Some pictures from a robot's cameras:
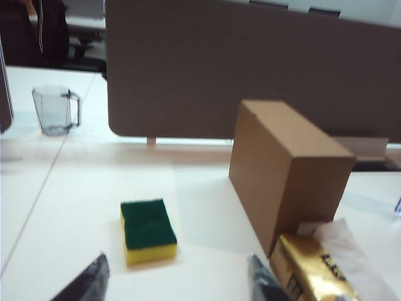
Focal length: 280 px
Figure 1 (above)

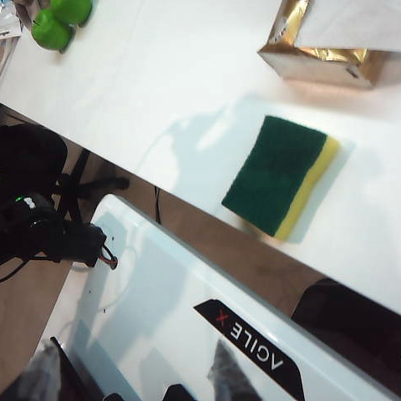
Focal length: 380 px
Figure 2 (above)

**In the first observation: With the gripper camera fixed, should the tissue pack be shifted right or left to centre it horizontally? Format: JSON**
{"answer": "left"}

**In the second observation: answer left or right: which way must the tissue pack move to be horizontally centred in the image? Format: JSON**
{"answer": "left"}

